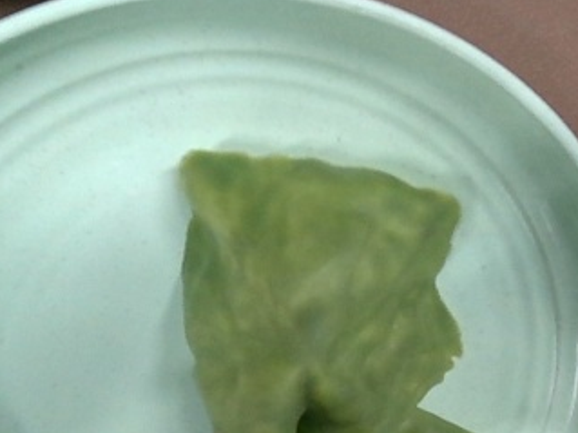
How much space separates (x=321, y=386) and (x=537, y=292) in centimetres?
5.9

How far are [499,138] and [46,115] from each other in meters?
0.095

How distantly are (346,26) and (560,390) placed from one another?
10.4 centimetres

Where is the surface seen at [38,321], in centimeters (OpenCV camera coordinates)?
(-5.7, 2.5, 16.7)

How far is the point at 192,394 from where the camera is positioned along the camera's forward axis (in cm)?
17.2

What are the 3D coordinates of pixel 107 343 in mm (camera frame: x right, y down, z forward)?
(-42, 30, 169)

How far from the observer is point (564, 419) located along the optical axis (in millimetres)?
172

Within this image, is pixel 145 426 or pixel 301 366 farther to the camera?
pixel 145 426

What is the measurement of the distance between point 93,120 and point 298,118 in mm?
43

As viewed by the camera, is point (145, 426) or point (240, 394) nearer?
point (240, 394)

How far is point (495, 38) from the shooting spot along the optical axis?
167mm

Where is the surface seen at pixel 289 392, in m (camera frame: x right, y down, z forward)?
(0.000, 0.035, 0.139)

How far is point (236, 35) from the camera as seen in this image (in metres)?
0.142

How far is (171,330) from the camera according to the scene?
167 millimetres

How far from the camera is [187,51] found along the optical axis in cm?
14.4

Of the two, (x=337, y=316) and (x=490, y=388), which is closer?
(x=337, y=316)

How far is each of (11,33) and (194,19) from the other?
0.032 m

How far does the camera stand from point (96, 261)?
163 millimetres

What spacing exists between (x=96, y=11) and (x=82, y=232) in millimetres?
52

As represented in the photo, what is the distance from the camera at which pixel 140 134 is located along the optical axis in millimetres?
153

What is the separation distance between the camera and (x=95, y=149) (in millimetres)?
154
